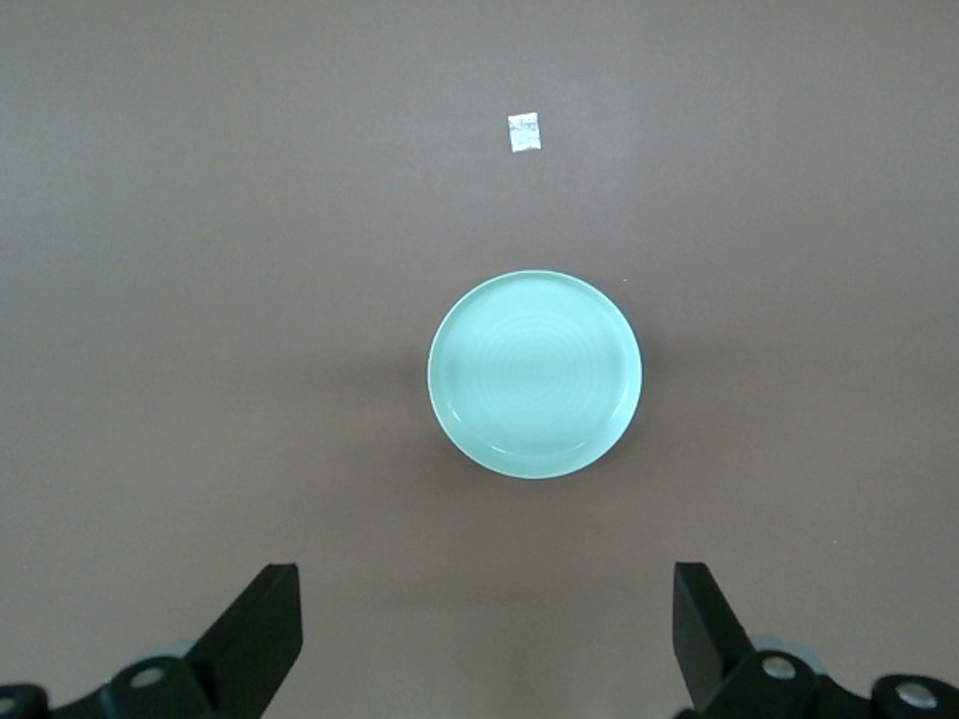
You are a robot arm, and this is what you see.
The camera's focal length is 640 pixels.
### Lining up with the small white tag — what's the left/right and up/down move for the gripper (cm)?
0.7 to the right, then 20.2 up

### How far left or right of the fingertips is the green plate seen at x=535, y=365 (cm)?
1.6 to the right

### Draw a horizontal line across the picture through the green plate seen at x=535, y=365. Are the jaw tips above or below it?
below

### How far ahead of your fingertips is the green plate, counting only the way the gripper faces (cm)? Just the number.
39.7

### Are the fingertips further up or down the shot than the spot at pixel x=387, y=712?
up

